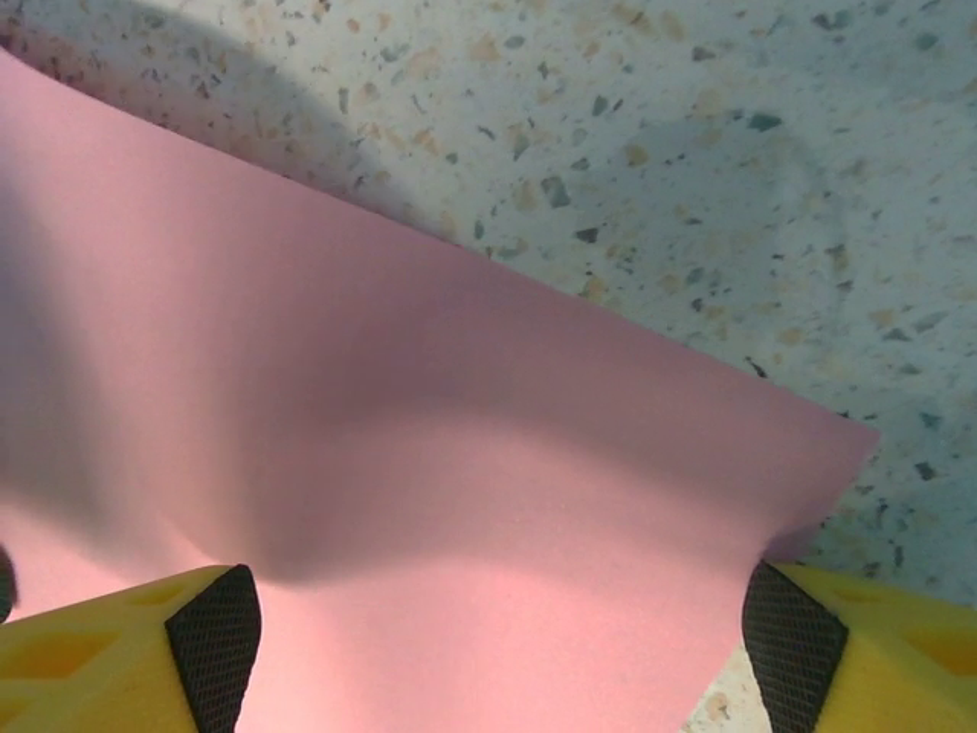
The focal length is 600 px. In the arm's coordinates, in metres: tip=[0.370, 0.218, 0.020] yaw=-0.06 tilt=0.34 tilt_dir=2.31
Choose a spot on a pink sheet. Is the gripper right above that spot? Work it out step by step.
Pink sheet: pixel (504, 504)
Where the gripper would land: (510, 570)
Error right in the image ~ -0.001 m
Error up in the image ~ 0.012 m
Image right, in the arm's axes = (cos(yaw), sin(yaw)) = (cos(-0.06), sin(-0.06)) = (0.998, -0.060)
Image up, in the arm's axes = (-sin(yaw), cos(yaw)) = (0.060, 0.998)
Move = error right * image right + error up * image up = -0.001 * (0.998, -0.060) + 0.012 * (0.060, 0.998) = (0.000, 0.012) m
Goal = tip + move = (0.370, 0.218) + (0.000, 0.012) = (0.370, 0.230) m
Length of the move = sqrt(0.000**2 + 0.012**2) = 0.012 m
Lined up (within 0.02 m)? 0.012 < 0.02, so yes
